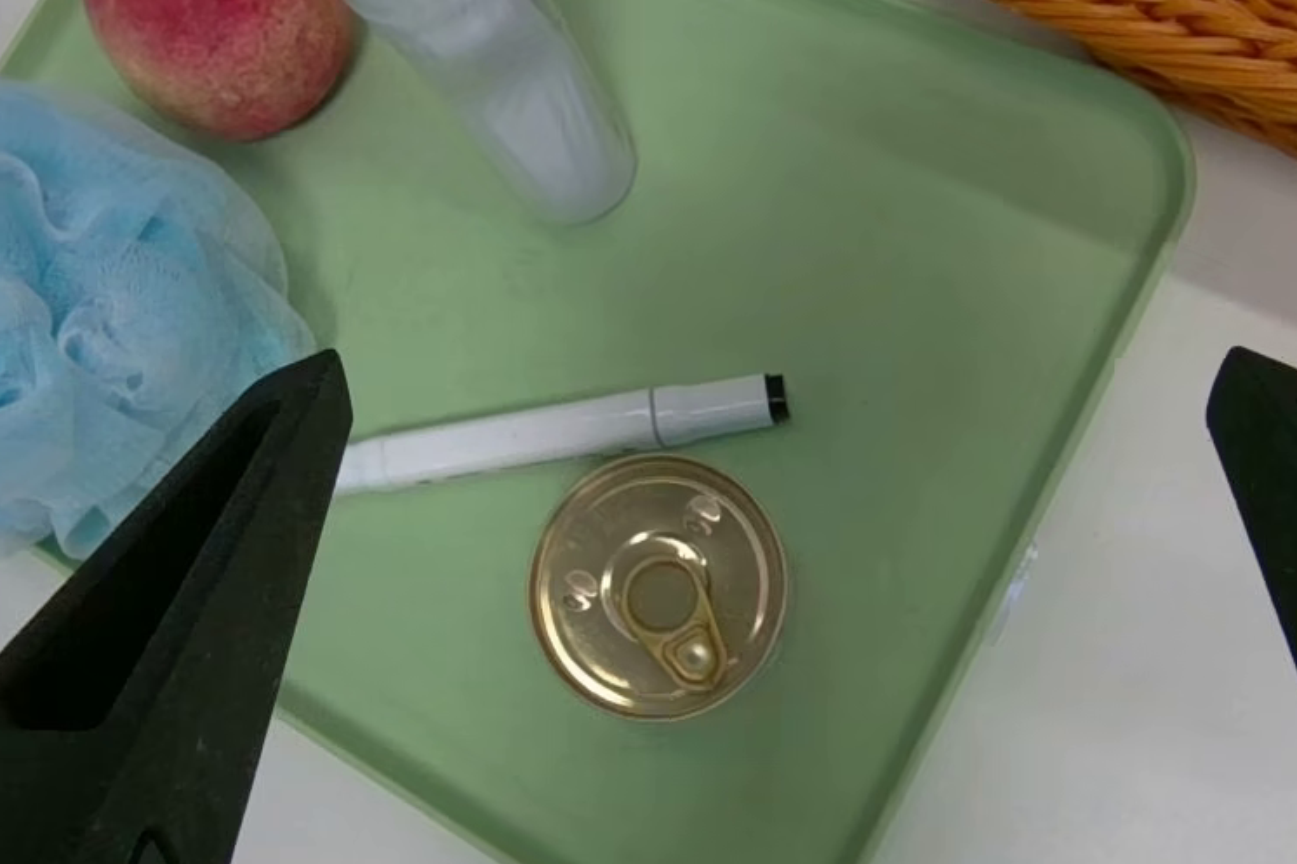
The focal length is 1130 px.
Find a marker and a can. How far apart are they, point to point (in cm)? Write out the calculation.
Marker: at (665, 416), depth ≈ 31.3 cm
Can: at (658, 569), depth ≈ 28.5 cm
Gap in the image plane ≈ 3.9 cm
Depth gap = 31.3 - 28.5 = 2.8 cm
Total distance = sqrt(gap in the image plane^2 + depth gap^2) = sqrt(3.9^2 + 2.8^2) = 4.8 cm
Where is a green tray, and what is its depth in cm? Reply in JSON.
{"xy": [889, 233], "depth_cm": 32.8}
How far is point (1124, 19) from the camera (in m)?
0.240
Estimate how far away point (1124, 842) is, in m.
0.280
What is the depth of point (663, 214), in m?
0.344
